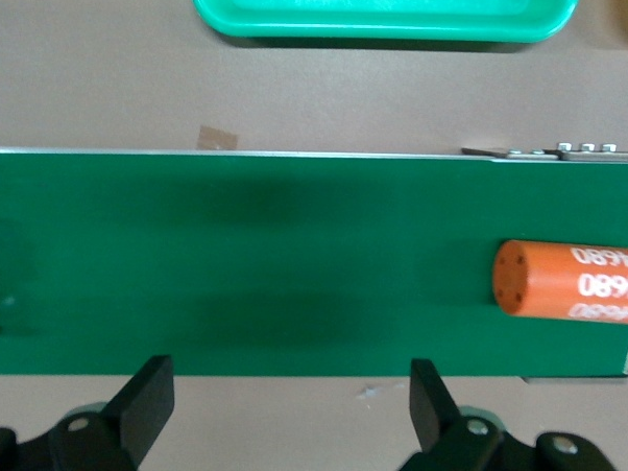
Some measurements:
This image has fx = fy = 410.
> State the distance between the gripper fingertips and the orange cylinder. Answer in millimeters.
147 mm.
